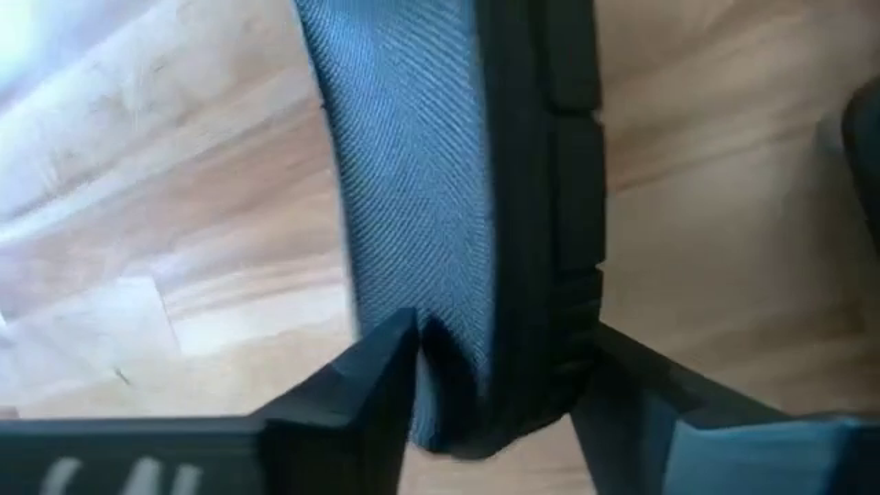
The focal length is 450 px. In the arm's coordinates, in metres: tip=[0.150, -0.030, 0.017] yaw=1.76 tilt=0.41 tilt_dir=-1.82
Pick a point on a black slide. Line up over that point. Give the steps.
Black slide: at (492, 286)
Where the gripper would land: (490, 324)
Offset right in the picture: about 0.008 m
Offset up in the picture: about 0.017 m
Picture right, in the arm's axes = (cos(yaw), sin(yaw)) = (cos(1.76), sin(1.76)) = (-0.188, 0.982)
Picture up, in the arm's axes = (-sin(yaw), cos(yaw)) = (-0.982, -0.188)
Move = offset right * picture right + offset up * picture up = 0.008 * (-0.188, 0.982) + 0.017 * (-0.982, -0.188) = (-0.018, 0.005) m
Target = tip + move = (0.150, -0.030) + (-0.018, 0.005) = (0.132, -0.025) m
Distance to move = sqrt((-0.018)^2 + 0.005^2) = 0.019 m
Lined up before moving (within 0.02 m)? 0.019 < 0.02, so yes
